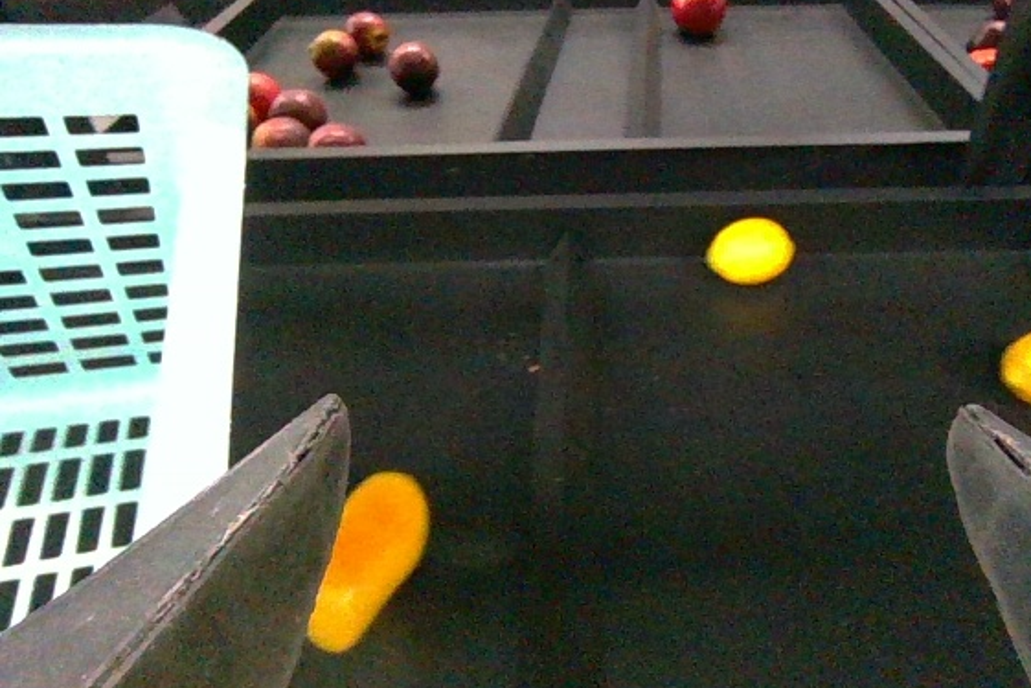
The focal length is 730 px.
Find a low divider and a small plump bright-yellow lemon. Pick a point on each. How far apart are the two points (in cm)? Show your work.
Low divider: pixel (555, 348), depth ≈ 68.6 cm
Small plump bright-yellow lemon: pixel (752, 251), depth ≈ 75.7 cm
Gap across the image ≈ 22.0 cm
Depth gap = 75.7 - 68.6 = 7.1 cm
Total distance = sqrt(gap across the image^2 + depth gap^2) = sqrt(22.0^2 + 7.1^2) = 23.1 cm
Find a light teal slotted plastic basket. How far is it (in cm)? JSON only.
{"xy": [111, 276], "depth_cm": 34.5}
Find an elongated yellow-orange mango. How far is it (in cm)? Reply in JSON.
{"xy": [370, 560], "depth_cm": 44.3}
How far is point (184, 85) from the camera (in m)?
0.287
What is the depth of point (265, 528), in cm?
7.7
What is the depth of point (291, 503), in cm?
8.1
